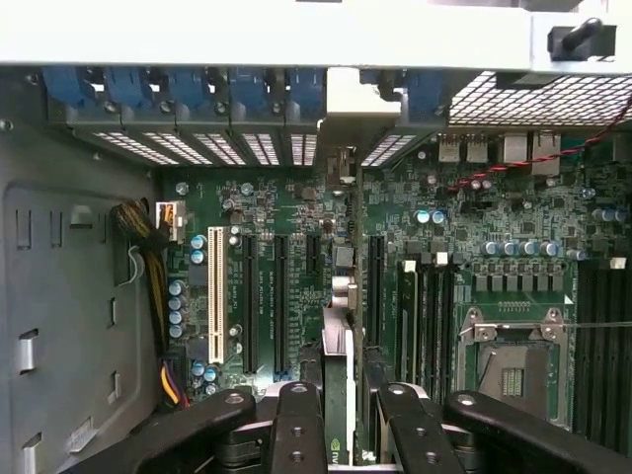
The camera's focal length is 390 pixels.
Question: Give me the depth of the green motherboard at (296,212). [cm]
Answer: 25.5 centimetres, roughly.

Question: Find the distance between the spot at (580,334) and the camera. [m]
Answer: Looks like 0.260 metres.

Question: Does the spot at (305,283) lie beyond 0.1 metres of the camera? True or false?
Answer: True.

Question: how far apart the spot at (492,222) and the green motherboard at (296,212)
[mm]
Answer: That's roughly 131 millimetres.

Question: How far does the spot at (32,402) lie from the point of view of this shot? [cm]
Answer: Depth: 13.8 centimetres.

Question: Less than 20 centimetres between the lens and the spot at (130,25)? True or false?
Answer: True.

